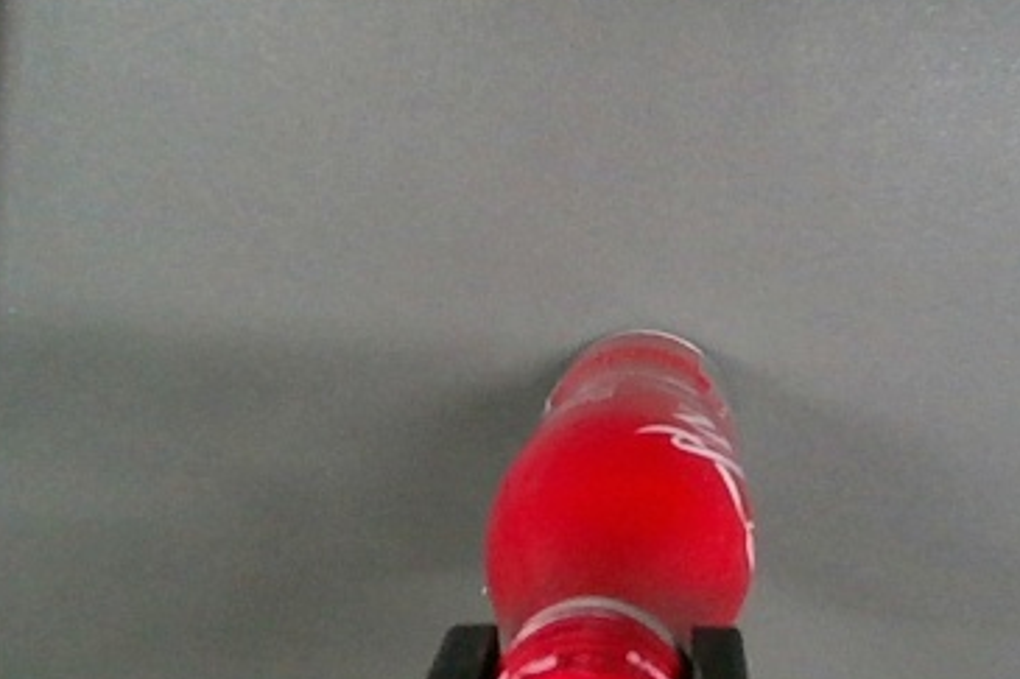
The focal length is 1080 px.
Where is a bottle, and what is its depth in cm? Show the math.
Pixel: (618, 532)
Edge pixels: (491, 594), (742, 601)
Size in the image = sqrt((742 - 491)^2 + (601 - 594)^2) = 251 px
Physical size ≈ 4.2 cm
Depth = focal length * physical size / size in the image = 1080 * 4.2 / 251 = 18.1 cm
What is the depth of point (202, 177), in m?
0.305
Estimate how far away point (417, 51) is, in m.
0.300
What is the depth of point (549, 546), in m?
0.174
